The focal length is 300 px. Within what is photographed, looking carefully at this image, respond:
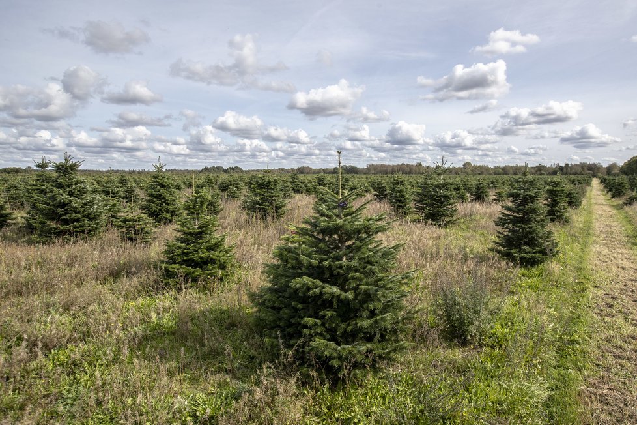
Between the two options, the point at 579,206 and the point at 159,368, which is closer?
the point at 159,368

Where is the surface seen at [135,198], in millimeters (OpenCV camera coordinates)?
(-11027, -845, 18141)

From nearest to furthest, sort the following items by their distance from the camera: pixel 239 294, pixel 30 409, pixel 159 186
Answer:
pixel 30 409, pixel 239 294, pixel 159 186

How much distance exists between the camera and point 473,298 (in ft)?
17.3

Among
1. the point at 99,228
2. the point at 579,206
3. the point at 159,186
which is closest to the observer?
the point at 99,228

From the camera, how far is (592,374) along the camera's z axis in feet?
14.1

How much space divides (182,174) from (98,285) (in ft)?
147

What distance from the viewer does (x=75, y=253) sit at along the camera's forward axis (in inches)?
313

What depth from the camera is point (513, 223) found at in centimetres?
908

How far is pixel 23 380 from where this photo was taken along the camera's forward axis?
3.77m

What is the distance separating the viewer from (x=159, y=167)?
1253cm

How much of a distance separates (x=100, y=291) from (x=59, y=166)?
6404 millimetres

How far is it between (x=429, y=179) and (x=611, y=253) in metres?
7.67

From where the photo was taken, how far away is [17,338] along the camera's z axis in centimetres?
447

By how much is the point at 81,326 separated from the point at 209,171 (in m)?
49.0

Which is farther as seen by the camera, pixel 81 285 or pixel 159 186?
pixel 159 186

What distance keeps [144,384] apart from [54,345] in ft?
6.11

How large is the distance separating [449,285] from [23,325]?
7183 mm

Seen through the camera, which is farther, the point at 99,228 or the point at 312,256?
the point at 99,228

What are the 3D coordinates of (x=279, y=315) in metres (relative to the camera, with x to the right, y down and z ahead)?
(-0.53, 1.41, 4.12)

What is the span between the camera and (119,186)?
2156 centimetres

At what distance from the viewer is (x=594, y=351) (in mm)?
4840

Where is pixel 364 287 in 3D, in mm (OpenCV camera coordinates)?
(562, 912, 3676)
